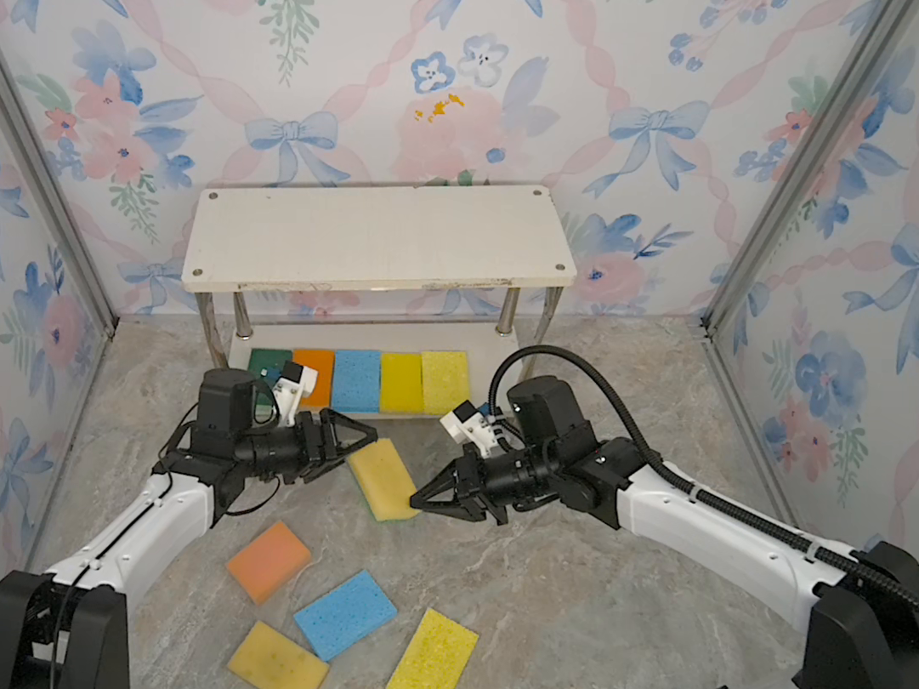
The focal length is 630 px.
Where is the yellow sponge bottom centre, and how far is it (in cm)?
(428, 675), 81.4 cm
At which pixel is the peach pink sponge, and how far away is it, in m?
(267, 564), 0.909 m
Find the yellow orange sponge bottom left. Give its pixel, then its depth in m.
(283, 670), 0.813 m
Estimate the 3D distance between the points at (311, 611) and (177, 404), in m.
0.449
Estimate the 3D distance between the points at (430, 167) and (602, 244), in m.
0.350
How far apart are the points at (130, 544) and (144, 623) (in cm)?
41.9
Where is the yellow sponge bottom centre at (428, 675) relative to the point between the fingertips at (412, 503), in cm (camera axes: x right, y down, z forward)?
2.3, 23.0, 4.4
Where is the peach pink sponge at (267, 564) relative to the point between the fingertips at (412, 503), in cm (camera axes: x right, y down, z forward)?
-20.0, 11.3, 13.9
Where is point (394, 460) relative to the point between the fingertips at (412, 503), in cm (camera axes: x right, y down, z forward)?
-2.2, -4.7, 3.6
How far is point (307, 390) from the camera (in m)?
0.803
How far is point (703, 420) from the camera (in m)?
1.088
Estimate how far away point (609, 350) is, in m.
1.194
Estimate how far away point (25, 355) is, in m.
0.994
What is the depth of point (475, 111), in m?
0.951
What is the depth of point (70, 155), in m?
0.999
